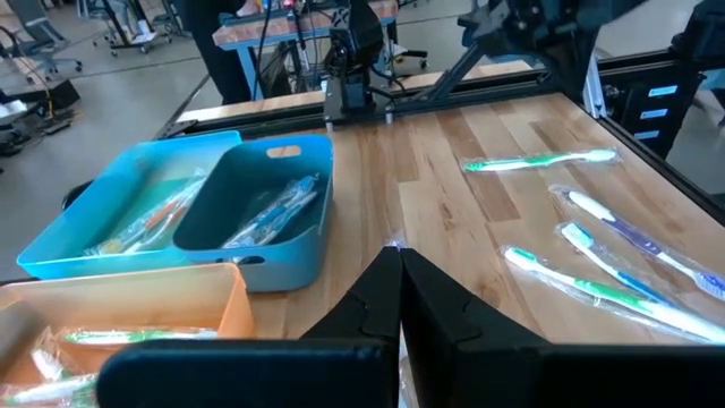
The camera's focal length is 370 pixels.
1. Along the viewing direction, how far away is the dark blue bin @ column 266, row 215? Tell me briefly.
The z-distance from the camera to the dark blue bin @ column 266, row 215 is 0.43 meters.
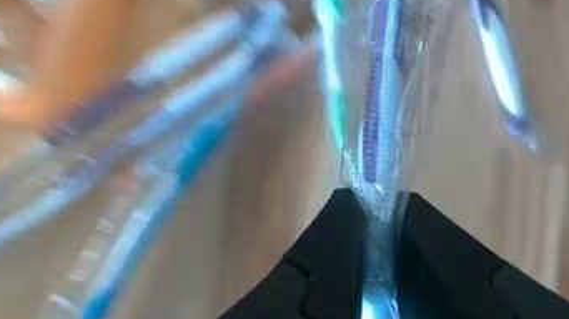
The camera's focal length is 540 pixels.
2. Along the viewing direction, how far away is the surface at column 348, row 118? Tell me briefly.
The z-distance from the camera to the surface at column 348, row 118 is 0.27 meters.
